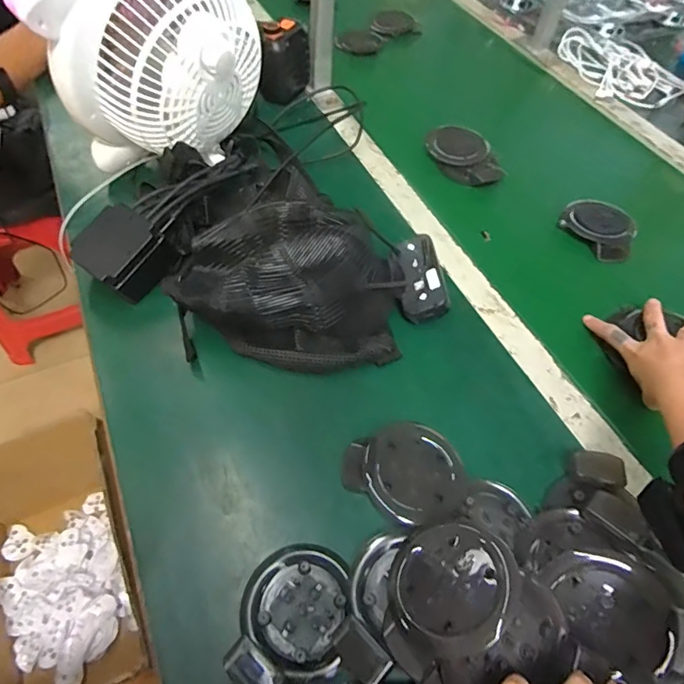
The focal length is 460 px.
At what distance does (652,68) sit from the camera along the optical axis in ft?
2.616

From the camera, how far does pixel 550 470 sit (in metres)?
0.416

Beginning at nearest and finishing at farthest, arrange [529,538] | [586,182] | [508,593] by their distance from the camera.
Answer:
[508,593] → [529,538] → [586,182]

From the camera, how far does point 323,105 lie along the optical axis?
716 mm

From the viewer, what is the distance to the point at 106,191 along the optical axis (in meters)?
0.604

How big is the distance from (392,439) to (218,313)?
0.640 ft

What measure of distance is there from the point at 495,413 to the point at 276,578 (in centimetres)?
25.5

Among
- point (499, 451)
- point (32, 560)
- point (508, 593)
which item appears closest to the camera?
point (508, 593)

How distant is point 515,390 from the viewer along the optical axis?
1.531 feet

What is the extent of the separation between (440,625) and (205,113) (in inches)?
21.59

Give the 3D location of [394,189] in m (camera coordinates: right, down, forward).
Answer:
(0.072, -0.209, 0.627)

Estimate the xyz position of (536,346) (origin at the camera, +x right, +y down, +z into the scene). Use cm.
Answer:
(20.8, 0.5, 48.9)

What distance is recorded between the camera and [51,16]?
0.411 metres

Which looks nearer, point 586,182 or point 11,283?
point 586,182

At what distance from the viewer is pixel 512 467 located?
1.406ft

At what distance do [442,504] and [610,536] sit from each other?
0.133 metres

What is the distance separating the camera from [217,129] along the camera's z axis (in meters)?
0.568

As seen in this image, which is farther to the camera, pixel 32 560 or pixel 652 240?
pixel 32 560

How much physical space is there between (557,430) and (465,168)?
396mm

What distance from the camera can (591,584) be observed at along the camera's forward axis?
1.058 ft

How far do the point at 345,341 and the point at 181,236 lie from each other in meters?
0.229

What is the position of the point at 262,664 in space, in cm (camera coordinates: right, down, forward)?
(-5.5, 22.3, 31.7)

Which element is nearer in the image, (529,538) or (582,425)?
(529,538)
